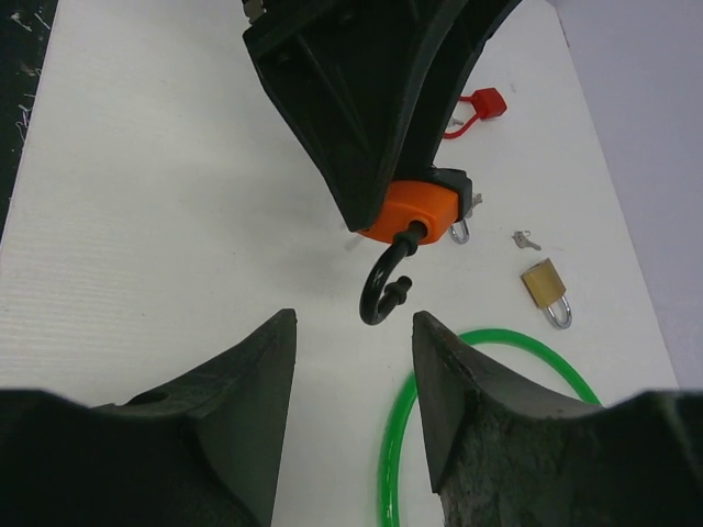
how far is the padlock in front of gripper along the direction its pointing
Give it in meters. 0.184m
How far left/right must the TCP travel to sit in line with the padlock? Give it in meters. Right: 0.192m
